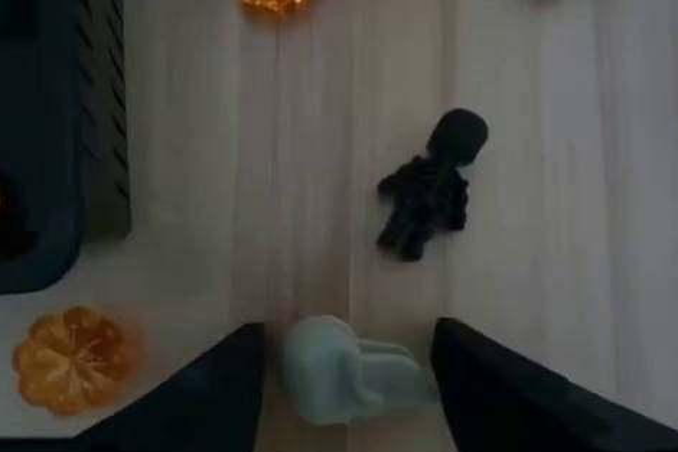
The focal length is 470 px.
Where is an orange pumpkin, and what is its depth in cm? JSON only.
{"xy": [74, 358], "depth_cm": 9.9}
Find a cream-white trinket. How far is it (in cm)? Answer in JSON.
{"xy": [345, 371], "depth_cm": 9.3}
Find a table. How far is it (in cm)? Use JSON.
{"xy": [586, 217], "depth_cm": 10.9}
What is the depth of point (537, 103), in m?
0.110
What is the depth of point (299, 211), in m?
0.110
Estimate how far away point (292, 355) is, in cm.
9.7
